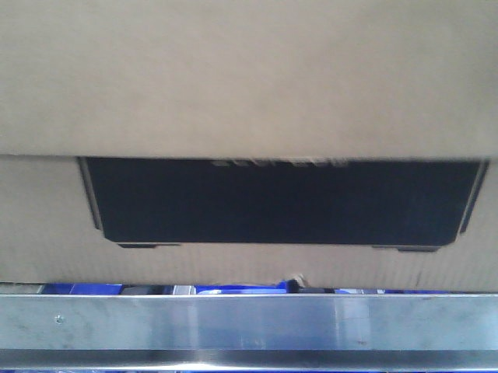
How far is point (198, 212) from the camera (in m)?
0.26
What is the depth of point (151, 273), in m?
0.29
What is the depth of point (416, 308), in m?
0.29
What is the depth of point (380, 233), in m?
0.26
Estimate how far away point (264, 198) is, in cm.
25.1
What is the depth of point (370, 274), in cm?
28.3
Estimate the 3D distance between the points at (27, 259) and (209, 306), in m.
0.14
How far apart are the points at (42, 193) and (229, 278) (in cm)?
14.2
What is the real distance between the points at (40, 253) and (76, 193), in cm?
6.4
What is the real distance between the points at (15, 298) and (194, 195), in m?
0.17
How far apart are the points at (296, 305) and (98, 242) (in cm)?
15.4
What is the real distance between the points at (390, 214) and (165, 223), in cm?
15.2
